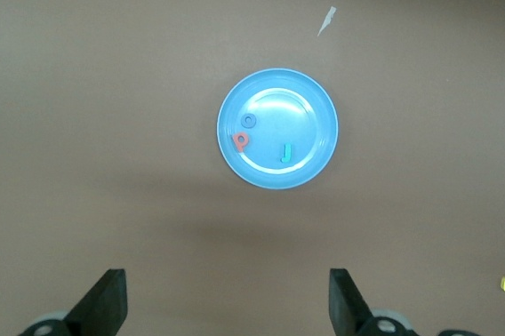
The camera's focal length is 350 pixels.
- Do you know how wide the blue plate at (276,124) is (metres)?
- 0.196 metres
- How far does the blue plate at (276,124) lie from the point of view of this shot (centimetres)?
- 57.8 centimetres
